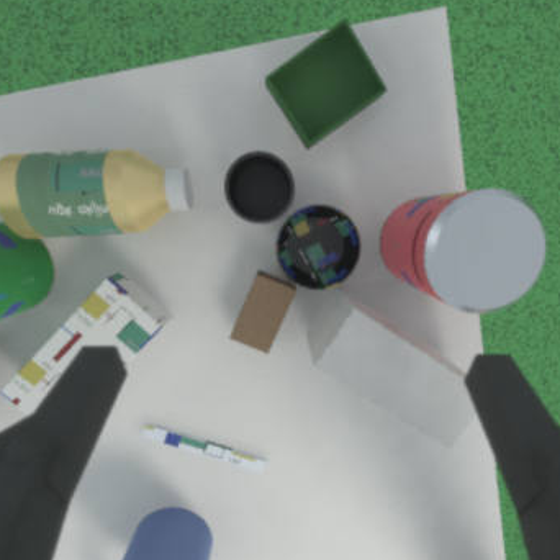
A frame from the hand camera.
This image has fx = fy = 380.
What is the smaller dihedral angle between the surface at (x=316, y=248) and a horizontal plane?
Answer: 0°.
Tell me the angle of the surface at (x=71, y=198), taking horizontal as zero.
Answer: 9°.
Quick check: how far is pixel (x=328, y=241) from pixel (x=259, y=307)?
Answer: 3 in.
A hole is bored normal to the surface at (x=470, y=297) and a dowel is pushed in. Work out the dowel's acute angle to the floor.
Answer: 89°.
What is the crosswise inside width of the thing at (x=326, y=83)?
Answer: 2 in.
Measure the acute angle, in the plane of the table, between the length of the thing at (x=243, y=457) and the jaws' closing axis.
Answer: 20°.
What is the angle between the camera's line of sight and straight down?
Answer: 9°.
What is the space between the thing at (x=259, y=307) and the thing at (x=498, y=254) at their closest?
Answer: 3 in.
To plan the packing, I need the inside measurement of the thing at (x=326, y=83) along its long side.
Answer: 3 in.
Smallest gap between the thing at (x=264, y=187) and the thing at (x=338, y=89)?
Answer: 1 in.
